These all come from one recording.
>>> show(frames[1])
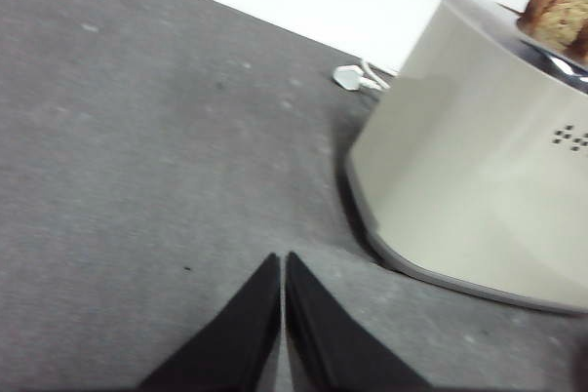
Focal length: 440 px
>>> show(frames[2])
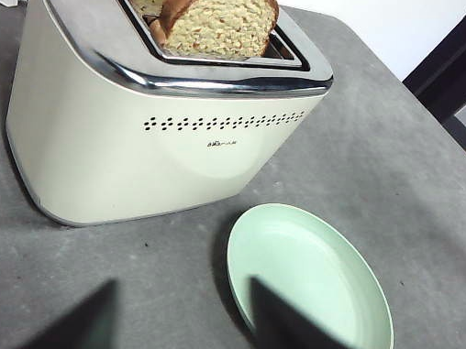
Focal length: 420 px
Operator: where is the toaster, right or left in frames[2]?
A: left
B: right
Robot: A
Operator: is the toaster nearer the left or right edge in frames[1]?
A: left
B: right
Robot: B
